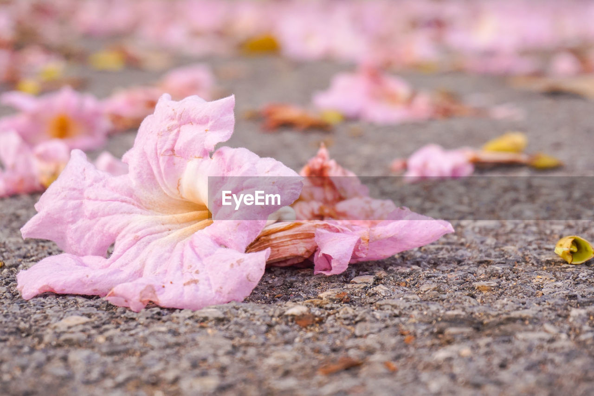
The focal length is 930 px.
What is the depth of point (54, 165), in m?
0.276
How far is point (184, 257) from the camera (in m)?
0.184
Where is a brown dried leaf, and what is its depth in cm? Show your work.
Position in the image: (292, 118)
Edge pixels: (261, 113), (331, 124)
Size in pixels = sqrt((331 - 261)**2 + (124 - 113)**2) = 71 px
Actual size ~ 3.0 cm
Depth = focal length * actual size / size in pixels = 930 * 3.0 / 71 = 39.3 cm
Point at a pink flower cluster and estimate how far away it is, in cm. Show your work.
Position in the image: (186, 222)
Edge pixels: (23, 228), (445, 222)
Size in pixels = sqrt((445 - 23)**2 + (228 - 222)**2) = 422 px
Actual size ~ 8.7 cm
Depth = focal length * actual size / size in pixels = 930 * 8.7 / 422 = 19.2 cm
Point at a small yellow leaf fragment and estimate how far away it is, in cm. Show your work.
Position in the image: (508, 143)
Edge pixels: (482, 146), (527, 139)
Size in pixels = sqrt((527 - 482)**2 + (146 - 139)**2) = 46 px
Actual size ~ 1.6 cm
Depth = focal length * actual size / size in pixels = 930 * 1.6 / 46 = 32.3 cm
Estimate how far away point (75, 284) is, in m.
0.186
